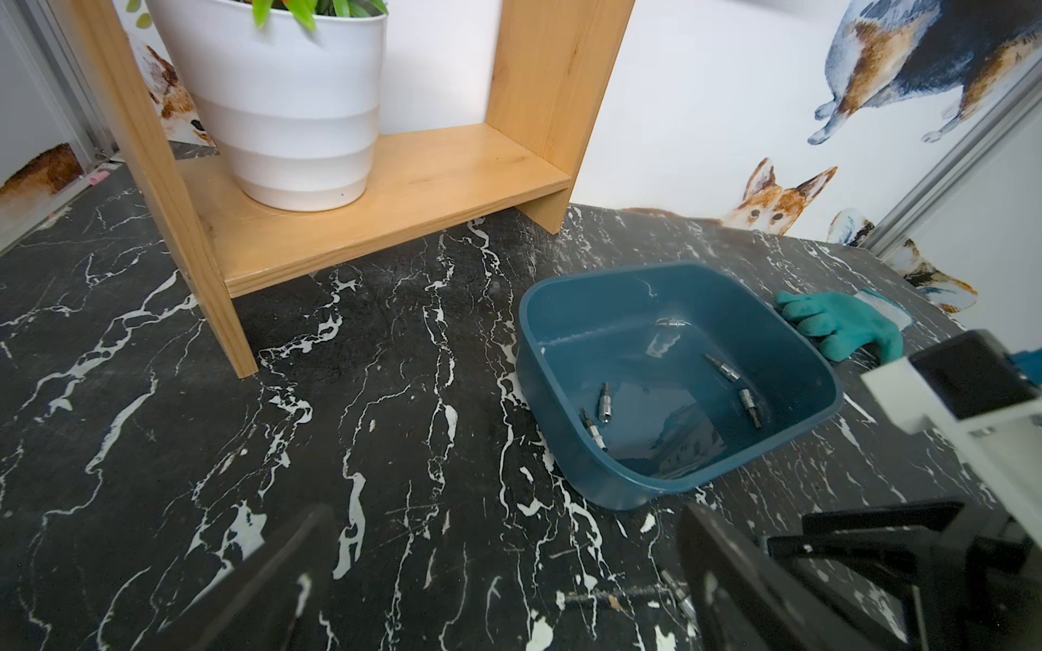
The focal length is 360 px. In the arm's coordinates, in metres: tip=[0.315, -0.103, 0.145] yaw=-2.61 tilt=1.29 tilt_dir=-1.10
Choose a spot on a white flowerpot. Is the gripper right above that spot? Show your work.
White flowerpot: at (284, 84)
Going straight down, the gripper lands at: (451, 624)
Error right in the picture ~ -0.130 m
Error up in the picture ~ 0.190 m
Picture right, in the arm's axes = (cos(yaw), sin(yaw)) = (cos(-2.61), sin(-2.61)) = (-0.862, -0.507)
Picture up, in the arm's axes = (-sin(yaw), cos(yaw)) = (0.507, -0.862)
Move = error right * picture right + error up * picture up = -0.130 * (-0.862, -0.507) + 0.190 * (0.507, -0.862) = (0.208, -0.098) m
Goal = tip + move = (0.315, -0.103) + (0.208, -0.098) = (0.523, -0.201) m
Distance to move = sqrt(0.208**2 + (-0.098)**2) = 0.230 m
Lined up (within 0.02 m)? 0.230 >= 0.02, so no
